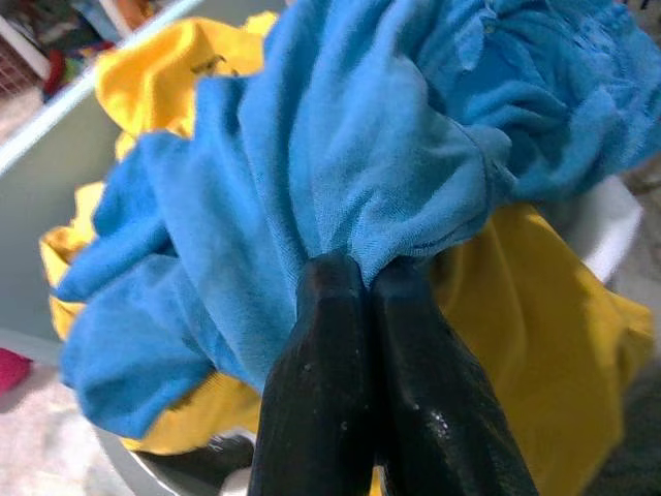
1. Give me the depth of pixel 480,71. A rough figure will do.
It's 8 inches away.
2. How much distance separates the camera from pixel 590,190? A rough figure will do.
Approximately 9 inches.
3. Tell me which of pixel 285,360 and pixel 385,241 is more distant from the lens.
Probably pixel 385,241.
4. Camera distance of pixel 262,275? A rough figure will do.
Maybe 5 inches.
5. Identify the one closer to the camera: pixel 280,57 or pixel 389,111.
Should be pixel 389,111.
